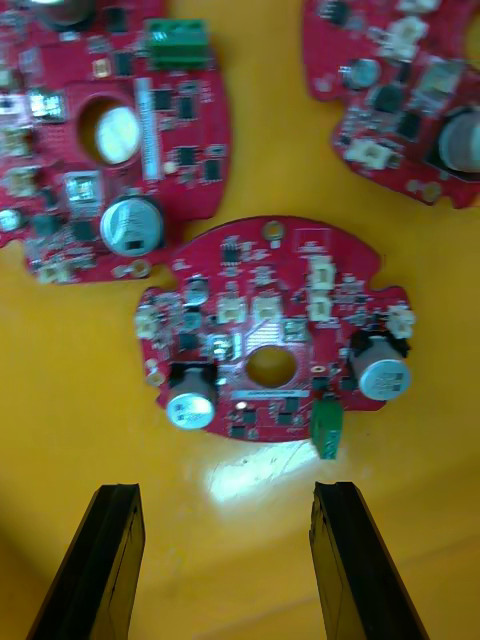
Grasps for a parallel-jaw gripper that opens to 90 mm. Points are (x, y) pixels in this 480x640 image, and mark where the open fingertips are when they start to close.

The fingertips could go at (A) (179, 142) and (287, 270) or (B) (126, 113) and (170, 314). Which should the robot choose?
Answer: B

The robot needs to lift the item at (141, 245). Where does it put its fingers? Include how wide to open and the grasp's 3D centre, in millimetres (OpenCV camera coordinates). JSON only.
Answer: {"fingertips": [[82, 179], [186, 267]], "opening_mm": 41, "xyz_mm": [-29, -26, 122]}

